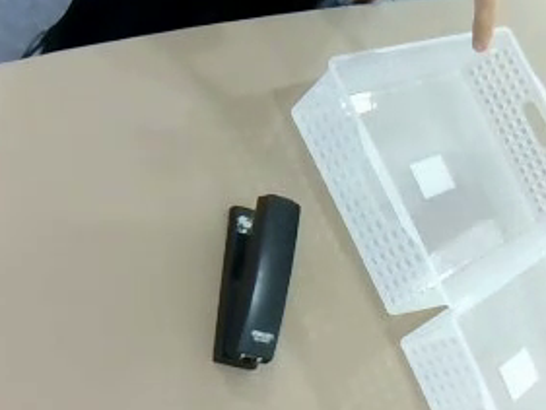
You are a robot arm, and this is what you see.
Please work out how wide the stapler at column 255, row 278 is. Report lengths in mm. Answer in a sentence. The stapler at column 255, row 278 has a width of 48 mm.
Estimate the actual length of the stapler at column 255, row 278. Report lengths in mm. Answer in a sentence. From one end to the other, the stapler at column 255, row 278 is roughly 117 mm.
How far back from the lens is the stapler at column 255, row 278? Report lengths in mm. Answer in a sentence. The depth at the stapler at column 255, row 278 is 462 mm.
